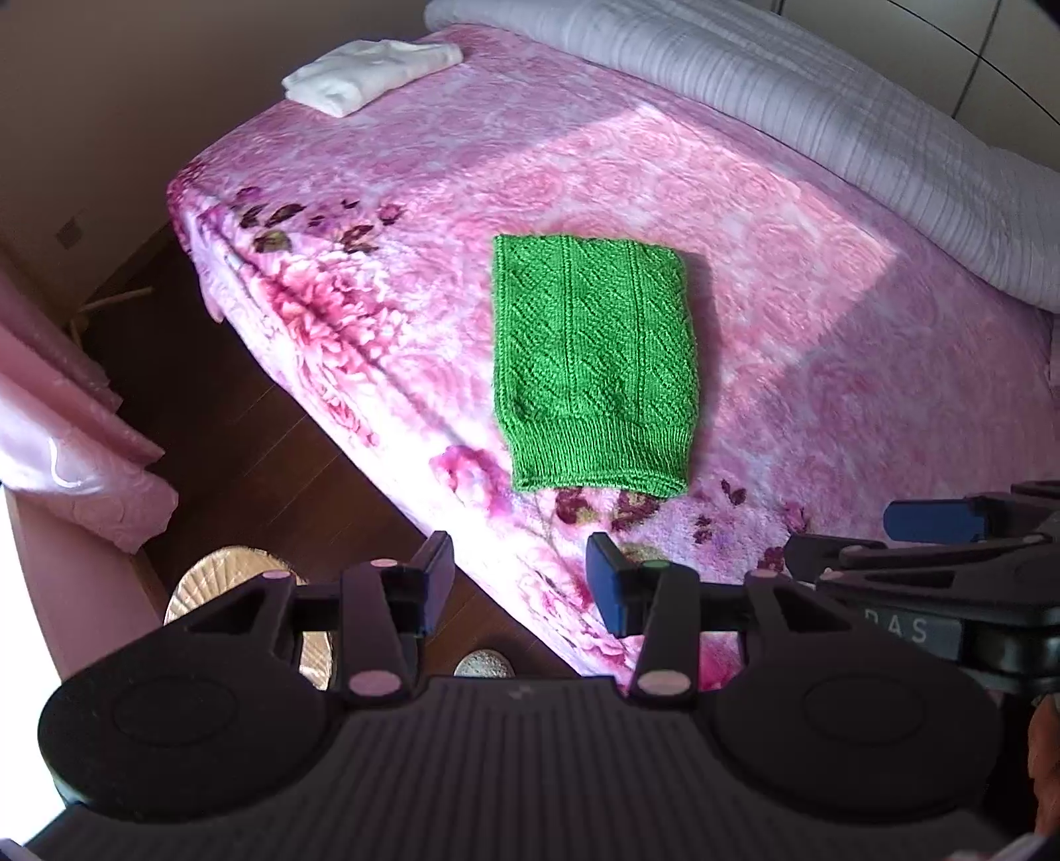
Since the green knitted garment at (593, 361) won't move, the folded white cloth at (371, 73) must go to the right in the image to meet it.
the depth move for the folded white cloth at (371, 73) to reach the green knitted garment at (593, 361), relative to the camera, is closer
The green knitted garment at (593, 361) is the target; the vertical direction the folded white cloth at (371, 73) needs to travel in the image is down.
